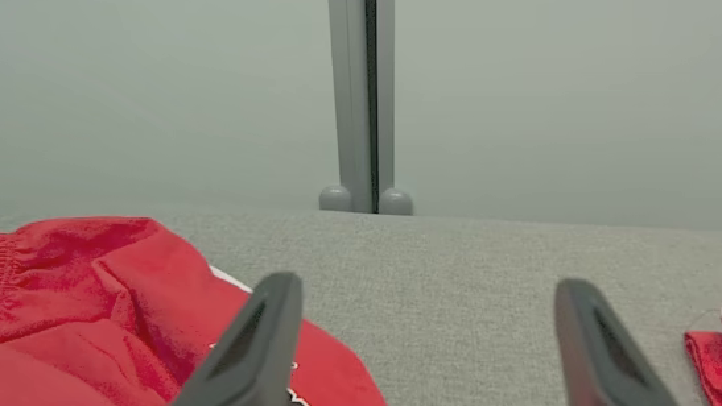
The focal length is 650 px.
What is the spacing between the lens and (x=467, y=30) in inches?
25.77

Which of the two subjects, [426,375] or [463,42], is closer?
[426,375]

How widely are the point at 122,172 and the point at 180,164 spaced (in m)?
0.076

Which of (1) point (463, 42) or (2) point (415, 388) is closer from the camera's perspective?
(2) point (415, 388)

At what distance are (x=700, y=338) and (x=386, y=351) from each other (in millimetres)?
154

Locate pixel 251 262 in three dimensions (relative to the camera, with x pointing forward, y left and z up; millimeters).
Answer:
(391, 64, -36)

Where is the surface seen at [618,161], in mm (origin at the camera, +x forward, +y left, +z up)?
(680, -279, 46)

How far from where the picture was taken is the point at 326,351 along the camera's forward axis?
0.261 meters

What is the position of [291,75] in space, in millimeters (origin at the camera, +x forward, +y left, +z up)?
(712, 71, 134)

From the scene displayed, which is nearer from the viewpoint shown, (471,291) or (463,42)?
(471,291)

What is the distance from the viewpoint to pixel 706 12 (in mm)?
596

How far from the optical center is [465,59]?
26.32 inches

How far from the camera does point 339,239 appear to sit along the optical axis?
1.389 ft

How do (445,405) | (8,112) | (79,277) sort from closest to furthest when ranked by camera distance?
(445,405) < (79,277) < (8,112)

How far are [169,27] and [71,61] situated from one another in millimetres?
128

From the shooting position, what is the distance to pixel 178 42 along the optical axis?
0.722 m

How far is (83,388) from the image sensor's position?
0.746 ft

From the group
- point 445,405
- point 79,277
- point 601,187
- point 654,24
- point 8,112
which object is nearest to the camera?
point 445,405

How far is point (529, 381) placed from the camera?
0.285 m

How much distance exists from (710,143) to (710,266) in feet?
1.067

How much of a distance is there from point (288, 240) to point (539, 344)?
18.3 centimetres

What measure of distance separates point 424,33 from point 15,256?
0.450 metres

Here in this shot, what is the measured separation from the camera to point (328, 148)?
2.434 feet
